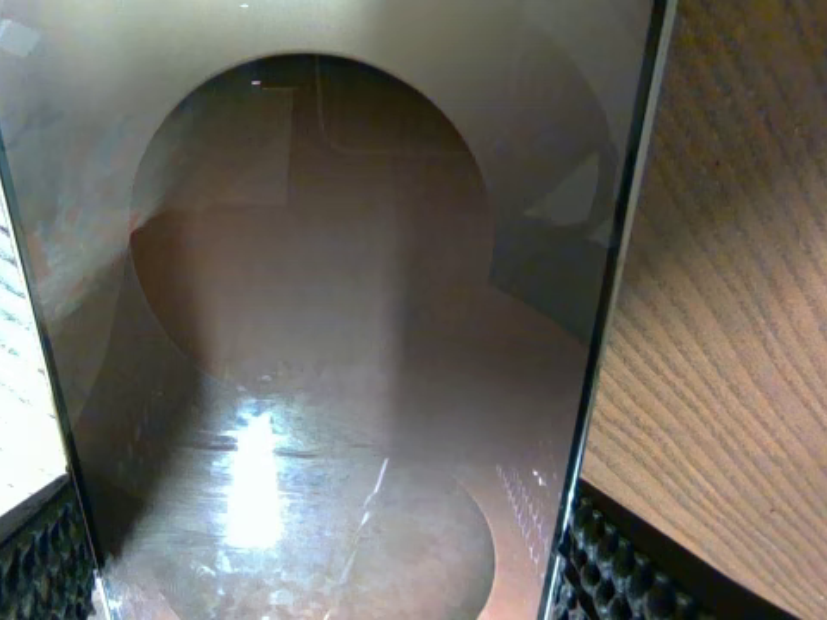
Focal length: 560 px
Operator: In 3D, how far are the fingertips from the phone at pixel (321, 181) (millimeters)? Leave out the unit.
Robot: 57
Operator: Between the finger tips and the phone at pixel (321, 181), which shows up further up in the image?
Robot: the phone at pixel (321, 181)
